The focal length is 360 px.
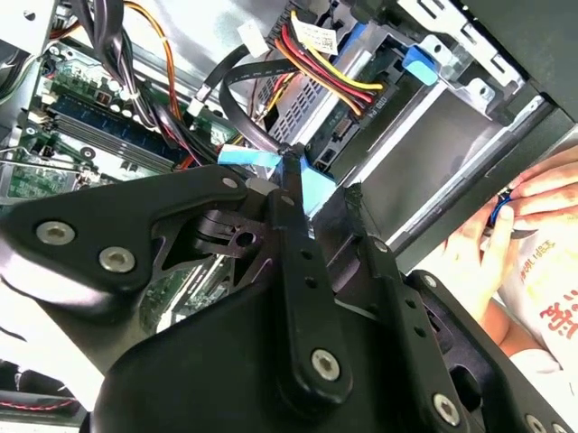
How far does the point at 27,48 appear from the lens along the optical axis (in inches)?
5.11

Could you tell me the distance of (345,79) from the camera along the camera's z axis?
16.3 centimetres

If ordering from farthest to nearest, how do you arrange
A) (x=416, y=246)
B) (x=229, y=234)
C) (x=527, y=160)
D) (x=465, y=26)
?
1. (x=416, y=246)
2. (x=527, y=160)
3. (x=465, y=26)
4. (x=229, y=234)

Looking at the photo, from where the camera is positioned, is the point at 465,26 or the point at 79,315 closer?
the point at 79,315

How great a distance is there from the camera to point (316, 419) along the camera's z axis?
2.37 inches

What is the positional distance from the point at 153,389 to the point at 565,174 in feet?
1.47

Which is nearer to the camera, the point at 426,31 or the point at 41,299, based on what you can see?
the point at 41,299

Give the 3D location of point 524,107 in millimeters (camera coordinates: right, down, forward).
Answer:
(113, -51, 170)

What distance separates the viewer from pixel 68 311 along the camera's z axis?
0.06 m

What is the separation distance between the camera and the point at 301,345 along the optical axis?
0.07 meters

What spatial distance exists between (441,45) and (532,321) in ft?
1.96

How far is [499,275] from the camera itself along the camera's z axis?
0.43 meters

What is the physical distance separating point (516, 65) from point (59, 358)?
7.61 inches

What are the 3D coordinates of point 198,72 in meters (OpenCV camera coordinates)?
(-0.074, -0.118, 0.295)

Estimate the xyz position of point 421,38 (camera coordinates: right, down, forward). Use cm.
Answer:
(5.8, -7.7, 15.5)

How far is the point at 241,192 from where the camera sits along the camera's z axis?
0.352 ft

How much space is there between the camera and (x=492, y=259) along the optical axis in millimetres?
417

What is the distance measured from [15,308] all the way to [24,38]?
0.11 meters

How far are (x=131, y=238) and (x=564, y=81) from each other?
0.626ft

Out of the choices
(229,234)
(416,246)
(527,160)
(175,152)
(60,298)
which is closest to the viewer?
(60,298)

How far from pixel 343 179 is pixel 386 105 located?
4.6 cm

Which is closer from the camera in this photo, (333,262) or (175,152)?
(333,262)

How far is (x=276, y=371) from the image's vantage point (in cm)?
6.6
